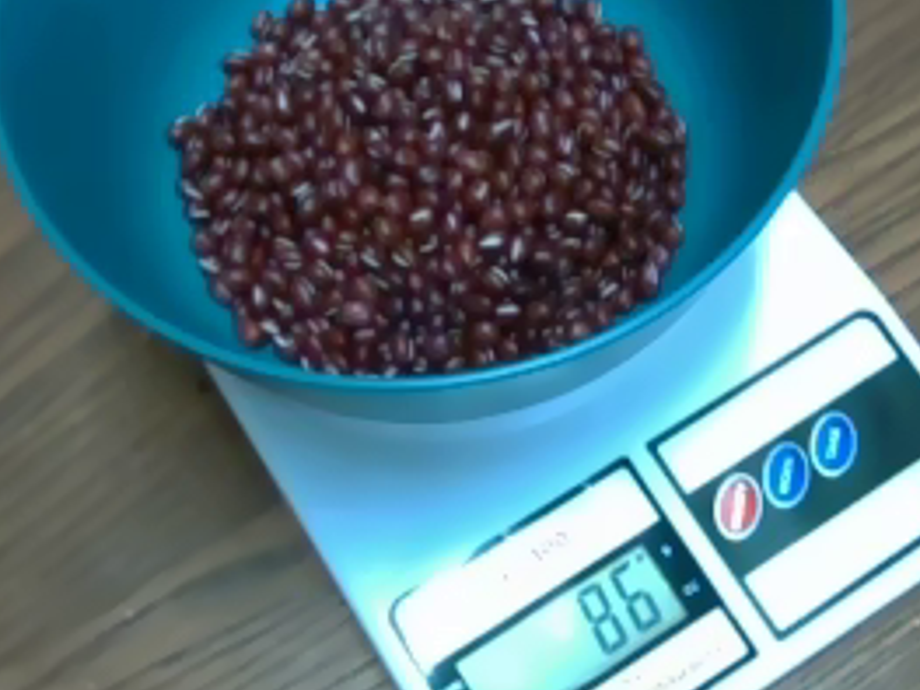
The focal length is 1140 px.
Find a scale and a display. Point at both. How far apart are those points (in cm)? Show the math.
Scale: at (606, 551), depth ~ 26.7 cm
Display: at (599, 621), depth ~ 26.3 cm
Difference across the image ~ 1.6 cm
Depth difference = 26.7 - 26.3 = 0.4 cm
Total distance = sqrt(difference across the image**2 + depth difference**2) = sqrt(1.6**2 + 0.4**2) = 1.6 cm
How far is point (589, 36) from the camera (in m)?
0.282
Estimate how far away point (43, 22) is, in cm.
23.2
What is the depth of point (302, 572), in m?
0.286
